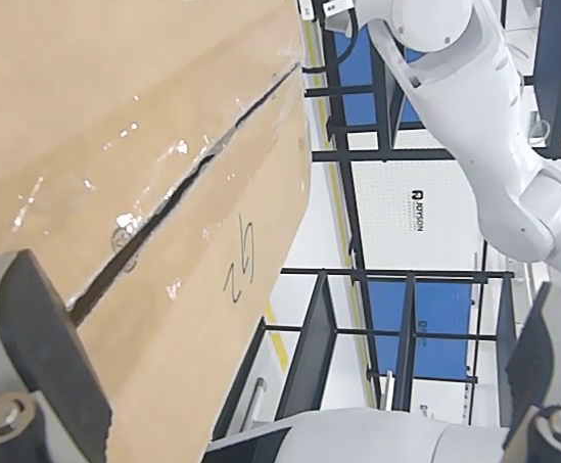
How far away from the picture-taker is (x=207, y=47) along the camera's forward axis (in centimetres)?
20.9

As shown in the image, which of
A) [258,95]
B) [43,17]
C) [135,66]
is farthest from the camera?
[258,95]

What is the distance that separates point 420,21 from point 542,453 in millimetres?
451

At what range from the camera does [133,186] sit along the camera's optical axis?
0.155 m

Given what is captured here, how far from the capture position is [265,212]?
292mm

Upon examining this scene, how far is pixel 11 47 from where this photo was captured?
0.370 feet

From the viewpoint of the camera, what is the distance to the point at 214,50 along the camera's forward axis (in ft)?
0.705

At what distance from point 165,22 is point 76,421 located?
0.140m

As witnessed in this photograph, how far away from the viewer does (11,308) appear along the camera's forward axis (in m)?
0.087

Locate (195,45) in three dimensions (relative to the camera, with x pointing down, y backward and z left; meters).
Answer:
(-0.073, -0.199, 0.033)

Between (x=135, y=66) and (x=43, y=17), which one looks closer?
(x=43, y=17)

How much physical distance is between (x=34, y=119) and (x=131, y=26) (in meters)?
0.055

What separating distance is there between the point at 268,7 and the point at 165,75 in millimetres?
129

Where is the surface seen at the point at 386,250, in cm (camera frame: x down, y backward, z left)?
(15.3, -381.6, -83.2)

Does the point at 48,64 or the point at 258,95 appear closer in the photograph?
the point at 48,64

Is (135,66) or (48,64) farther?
(135,66)

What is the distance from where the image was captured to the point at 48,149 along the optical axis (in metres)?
0.121

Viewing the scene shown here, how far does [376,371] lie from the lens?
384.6 centimetres

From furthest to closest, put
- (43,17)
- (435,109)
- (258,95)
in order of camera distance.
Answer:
(435,109) > (258,95) > (43,17)

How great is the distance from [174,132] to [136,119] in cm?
2.4

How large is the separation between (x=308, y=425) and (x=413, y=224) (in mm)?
3132

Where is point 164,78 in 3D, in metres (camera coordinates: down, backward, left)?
(-0.053, -0.176, 0.041)

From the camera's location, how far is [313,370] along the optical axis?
5.595 ft
